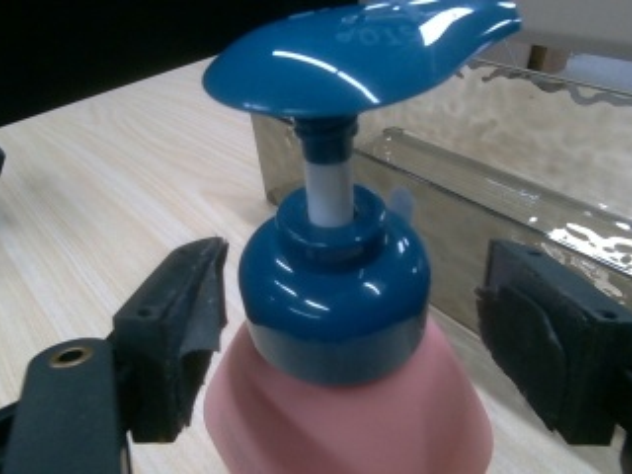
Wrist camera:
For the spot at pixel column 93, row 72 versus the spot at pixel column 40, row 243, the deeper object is the spot at pixel column 93, row 72.
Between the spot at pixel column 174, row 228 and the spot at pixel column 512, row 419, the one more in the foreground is the spot at pixel column 512, row 419.
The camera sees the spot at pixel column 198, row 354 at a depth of 7.9 cm.
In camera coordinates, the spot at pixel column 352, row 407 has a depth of 8.4 cm.
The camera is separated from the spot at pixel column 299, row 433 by 8.7 cm.
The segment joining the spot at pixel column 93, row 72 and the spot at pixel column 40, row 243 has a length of 71.0 cm.
